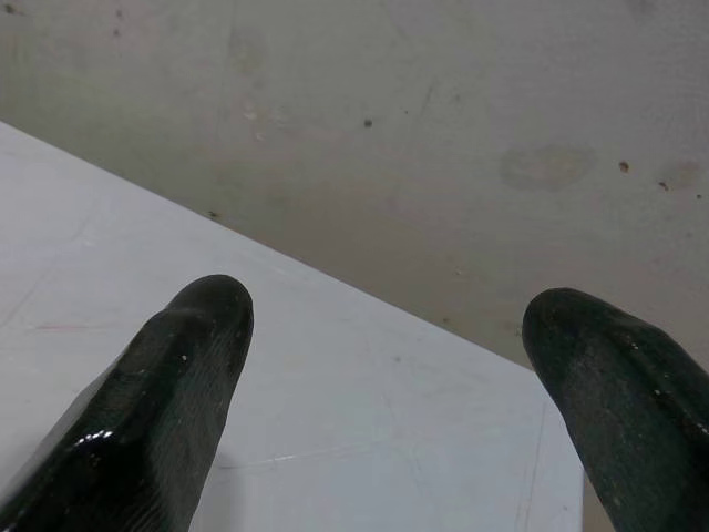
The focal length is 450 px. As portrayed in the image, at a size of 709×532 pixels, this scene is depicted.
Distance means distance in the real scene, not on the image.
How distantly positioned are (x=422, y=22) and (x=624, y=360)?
39.4 cm

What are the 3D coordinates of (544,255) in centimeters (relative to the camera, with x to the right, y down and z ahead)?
(17.1, -0.8, 41.7)

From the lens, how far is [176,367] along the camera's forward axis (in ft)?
0.213

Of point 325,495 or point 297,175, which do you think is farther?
point 297,175

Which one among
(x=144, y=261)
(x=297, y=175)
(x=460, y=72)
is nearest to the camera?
(x=144, y=261)

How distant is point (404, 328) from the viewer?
32.6cm

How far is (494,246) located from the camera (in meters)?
0.433

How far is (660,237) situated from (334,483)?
33.7cm

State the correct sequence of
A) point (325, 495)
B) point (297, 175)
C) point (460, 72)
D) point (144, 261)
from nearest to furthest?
point (325, 495), point (144, 261), point (460, 72), point (297, 175)

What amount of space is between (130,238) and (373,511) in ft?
0.914

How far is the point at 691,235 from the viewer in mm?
368

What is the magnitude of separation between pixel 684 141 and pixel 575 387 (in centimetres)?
35.9

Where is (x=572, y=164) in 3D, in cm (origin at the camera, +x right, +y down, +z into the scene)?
(18.1, -8.4, 38.3)

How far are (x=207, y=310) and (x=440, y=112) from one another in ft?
1.231

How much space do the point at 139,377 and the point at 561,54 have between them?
39.9 centimetres

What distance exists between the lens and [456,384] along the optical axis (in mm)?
286

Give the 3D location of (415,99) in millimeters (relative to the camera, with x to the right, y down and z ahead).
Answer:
(51, -152, 416)

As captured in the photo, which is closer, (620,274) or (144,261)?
(144,261)

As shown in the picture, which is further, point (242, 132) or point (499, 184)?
point (242, 132)

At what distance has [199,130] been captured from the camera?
1.749ft

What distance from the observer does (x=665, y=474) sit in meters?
0.063

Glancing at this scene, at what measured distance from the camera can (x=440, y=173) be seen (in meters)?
0.430

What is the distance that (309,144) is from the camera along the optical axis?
0.475 meters
